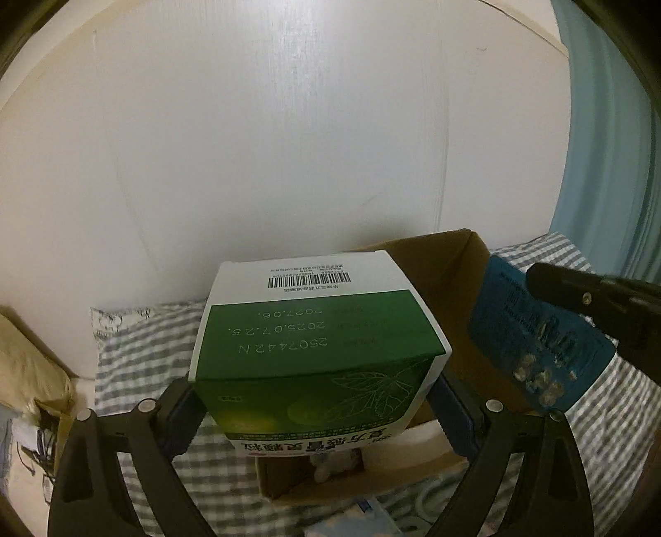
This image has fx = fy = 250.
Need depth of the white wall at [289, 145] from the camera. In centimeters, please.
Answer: 23.3 centimeters
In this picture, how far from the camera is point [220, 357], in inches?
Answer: 3.1 inches
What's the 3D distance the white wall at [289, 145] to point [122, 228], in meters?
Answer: 0.229 meters
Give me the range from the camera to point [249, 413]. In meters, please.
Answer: 0.082 meters
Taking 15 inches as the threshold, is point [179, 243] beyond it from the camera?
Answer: nope
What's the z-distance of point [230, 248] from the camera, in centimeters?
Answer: 29.4 centimeters
